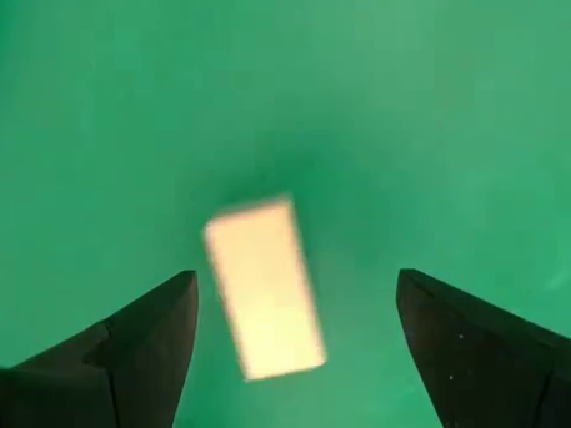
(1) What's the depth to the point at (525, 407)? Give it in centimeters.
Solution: About 6.4 centimeters
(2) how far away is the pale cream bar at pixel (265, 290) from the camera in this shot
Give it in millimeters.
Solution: About 143 millimeters
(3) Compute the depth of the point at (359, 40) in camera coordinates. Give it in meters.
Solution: About 0.156 meters
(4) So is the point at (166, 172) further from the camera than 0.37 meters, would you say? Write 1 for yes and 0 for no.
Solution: 0
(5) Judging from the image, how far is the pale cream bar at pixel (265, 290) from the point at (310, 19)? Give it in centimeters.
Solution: About 10.3 centimeters
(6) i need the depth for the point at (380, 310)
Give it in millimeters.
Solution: About 174 millimeters
